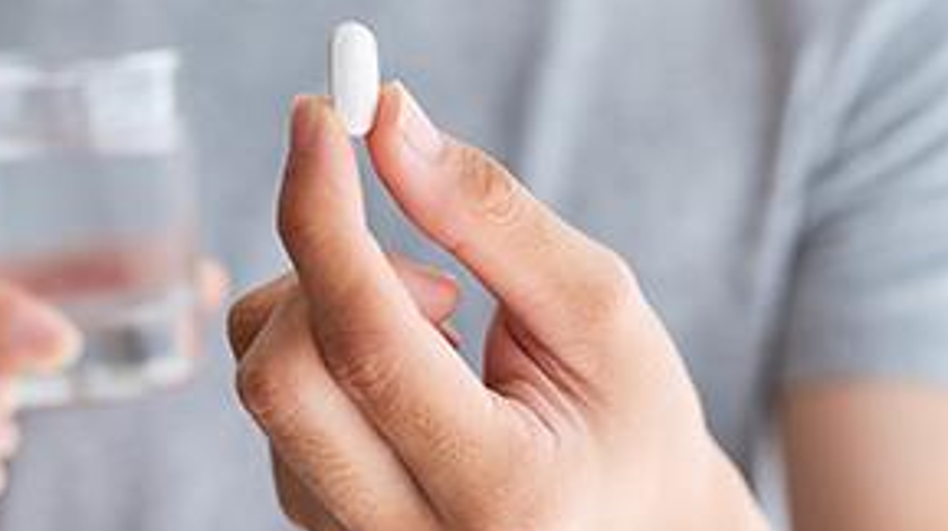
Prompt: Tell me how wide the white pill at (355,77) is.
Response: 0.9 centimetres.

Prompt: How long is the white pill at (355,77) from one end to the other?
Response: 2.0 centimetres.

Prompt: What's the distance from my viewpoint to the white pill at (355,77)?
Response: 65.0 centimetres.

